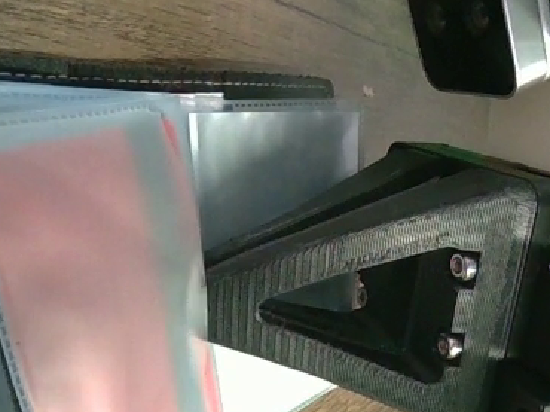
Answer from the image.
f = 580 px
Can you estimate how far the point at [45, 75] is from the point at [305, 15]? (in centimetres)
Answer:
10.0
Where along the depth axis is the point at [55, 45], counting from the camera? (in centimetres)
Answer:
12.0
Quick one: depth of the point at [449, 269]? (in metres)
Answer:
0.137
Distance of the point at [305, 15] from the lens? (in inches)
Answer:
7.7
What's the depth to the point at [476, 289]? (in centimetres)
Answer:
13.3
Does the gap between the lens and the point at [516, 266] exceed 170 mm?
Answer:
nope
